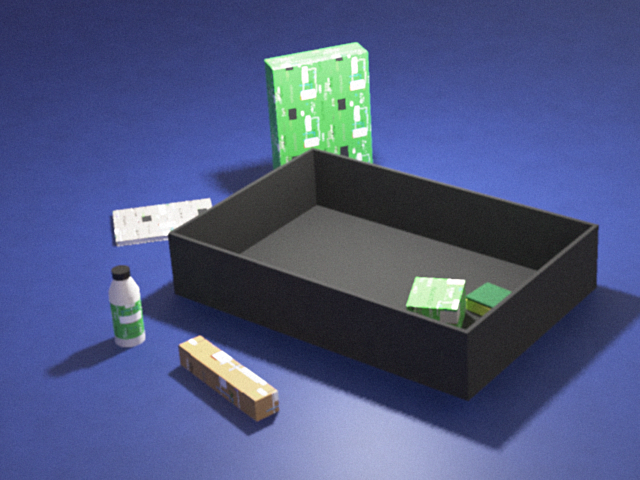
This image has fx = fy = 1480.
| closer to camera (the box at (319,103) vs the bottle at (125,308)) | bottle |
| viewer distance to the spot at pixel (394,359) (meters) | 2.29 |
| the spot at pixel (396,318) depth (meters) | 2.25 |
